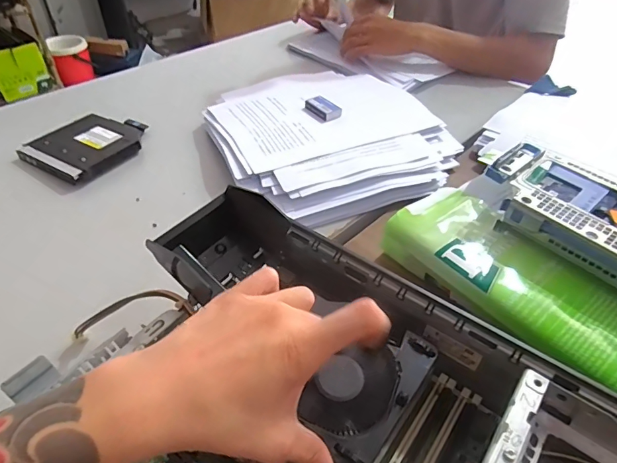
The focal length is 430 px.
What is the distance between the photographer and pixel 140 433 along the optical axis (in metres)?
0.198

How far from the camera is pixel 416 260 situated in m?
0.441

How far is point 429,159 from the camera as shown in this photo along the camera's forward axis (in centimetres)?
58.3

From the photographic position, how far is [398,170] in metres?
0.558

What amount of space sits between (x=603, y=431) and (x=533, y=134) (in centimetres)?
48.5

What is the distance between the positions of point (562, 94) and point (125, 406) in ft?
2.693

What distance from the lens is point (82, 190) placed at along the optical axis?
560 millimetres

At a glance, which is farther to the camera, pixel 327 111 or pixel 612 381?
pixel 327 111

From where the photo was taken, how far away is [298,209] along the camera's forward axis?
51.4 cm

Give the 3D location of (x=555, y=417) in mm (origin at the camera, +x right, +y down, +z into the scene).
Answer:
(170, 128, 293)

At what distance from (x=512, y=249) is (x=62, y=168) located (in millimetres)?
564

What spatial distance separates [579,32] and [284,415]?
5.631ft

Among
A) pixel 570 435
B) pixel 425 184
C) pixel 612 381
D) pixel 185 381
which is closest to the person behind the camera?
pixel 185 381

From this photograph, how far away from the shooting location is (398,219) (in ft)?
1.491

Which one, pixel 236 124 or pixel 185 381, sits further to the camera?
pixel 236 124

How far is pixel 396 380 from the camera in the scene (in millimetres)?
305

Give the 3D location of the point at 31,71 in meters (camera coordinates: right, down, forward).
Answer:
(-1.354, -0.781, 2.081)

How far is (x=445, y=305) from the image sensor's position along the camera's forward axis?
12.73 inches

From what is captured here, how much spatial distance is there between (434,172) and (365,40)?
412 millimetres

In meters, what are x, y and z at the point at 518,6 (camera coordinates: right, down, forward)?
(0.417, -0.446, 0.844)

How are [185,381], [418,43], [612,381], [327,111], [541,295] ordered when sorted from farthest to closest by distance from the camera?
[418,43] → [327,111] → [541,295] → [612,381] → [185,381]

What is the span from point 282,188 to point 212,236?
0.172 metres

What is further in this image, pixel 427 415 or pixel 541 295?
pixel 541 295
